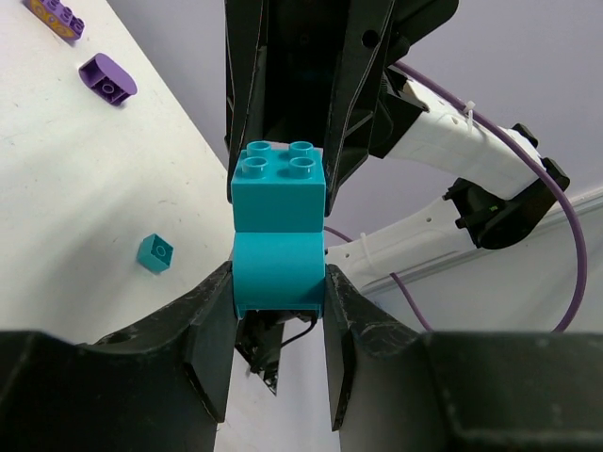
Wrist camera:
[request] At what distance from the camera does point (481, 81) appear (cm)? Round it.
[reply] Close to 67 centimeters.
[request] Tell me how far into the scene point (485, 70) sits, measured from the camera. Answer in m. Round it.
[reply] Around 0.66 meters.
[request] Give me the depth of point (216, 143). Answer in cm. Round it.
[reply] Looks like 75 centimeters.
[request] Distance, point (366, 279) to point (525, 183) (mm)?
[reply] Somewhere around 228 millimeters.
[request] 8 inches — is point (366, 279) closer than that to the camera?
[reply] no
